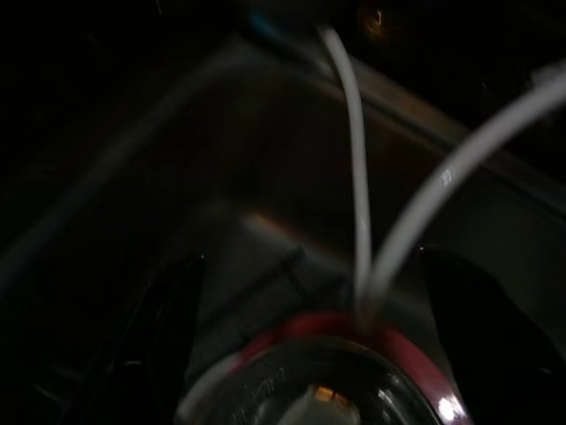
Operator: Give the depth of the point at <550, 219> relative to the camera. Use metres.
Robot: roughly 0.276 m
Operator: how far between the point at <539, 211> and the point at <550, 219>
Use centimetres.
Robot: roughly 1.1 cm
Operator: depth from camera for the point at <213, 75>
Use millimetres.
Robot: roughly 249 mm
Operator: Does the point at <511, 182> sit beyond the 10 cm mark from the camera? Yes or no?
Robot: yes
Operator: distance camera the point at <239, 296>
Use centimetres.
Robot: roughly 35.5 cm
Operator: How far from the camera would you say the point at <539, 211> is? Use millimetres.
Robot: roughly 275 mm
